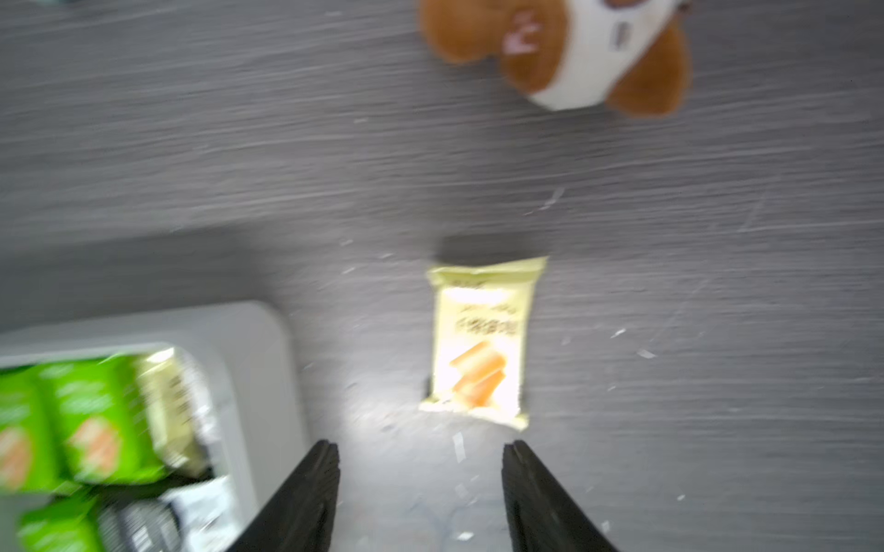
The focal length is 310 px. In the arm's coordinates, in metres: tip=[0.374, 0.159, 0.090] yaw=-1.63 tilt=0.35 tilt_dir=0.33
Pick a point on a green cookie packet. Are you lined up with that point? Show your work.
Green cookie packet: pixel (62, 518)
Spot straight below the gripper: (449, 367)
Gap right in the picture ≈ -0.219 m
Gap up in the picture ≈ -0.090 m
Picture right, in the arm's axes = (cos(yaw), sin(yaw)) = (cos(-1.63), sin(-1.63)) = (-0.059, -0.998)
Picture up, in the arm's axes = (-sin(yaw), cos(yaw)) = (0.998, -0.059)
Move = gap right · picture right + gap up · picture up = -0.219 · (-0.059, -0.998) + (-0.090) · (0.998, -0.059) = (-0.077, 0.224) m
New position = tip + move = (0.374, 0.159) + (-0.077, 0.224) = (0.297, 0.383) m
Length of the move = √((-0.077)² + 0.224²) = 0.237 m
Lined up (within 0.02 m)? 0.237 ≥ 0.02, so no
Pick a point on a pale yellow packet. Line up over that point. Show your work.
Pale yellow packet: pixel (483, 296)
Spot straight below the gripper: (449, 367)
Gap right in the picture ≈ 0.016 m
Gap up in the picture ≈ 0.034 m
Picture right, in the arm's axes = (cos(yaw), sin(yaw)) = (cos(-1.63), sin(-1.63)) = (-0.059, -0.998)
Picture up, in the arm's axes = (-sin(yaw), cos(yaw)) = (0.998, -0.059)
Move = gap right · picture right + gap up · picture up = 0.016 · (-0.059, -0.998) + 0.034 · (0.998, -0.059) = (0.033, -0.018) m
New position = tip + move = (0.374, 0.159) + (0.033, -0.018) = (0.407, 0.141) m
Length of the move = √(0.033² + (-0.018)²) = 0.038 m
Lined up to begin with (within 0.02 m)? 0.038 ≥ 0.02, so no
